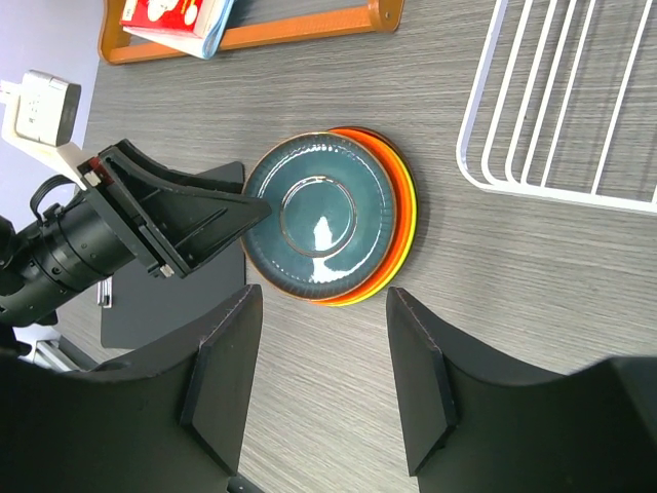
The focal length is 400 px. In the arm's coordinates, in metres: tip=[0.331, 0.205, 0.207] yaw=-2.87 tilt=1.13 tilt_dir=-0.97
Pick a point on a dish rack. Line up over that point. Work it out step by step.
Dish rack: pixel (554, 113)
Where the gripper would land: (469, 302)
Error right in the image ≈ 0.068 m
Error up in the image ≈ 0.132 m
Image right, in the arm's axes = (cos(yaw), sin(yaw)) = (cos(-2.87), sin(-2.87)) = (-0.963, -0.268)
Image up, in the arm's axes = (-sin(yaw), cos(yaw)) = (0.268, -0.963)
Move = error right × image right + error up × image up = 0.068 × (-0.963, -0.268) + 0.132 × (0.268, -0.963) = (-0.030, -0.145) m
Goal = tip + move = (0.331, 0.205) + (-0.030, -0.145) = (0.301, 0.060) m
Distance to move = √((-0.030)² + (-0.145)²) = 0.148 m
Lined up to begin with (within 0.02 m)? 0.148 ≥ 0.02, so no
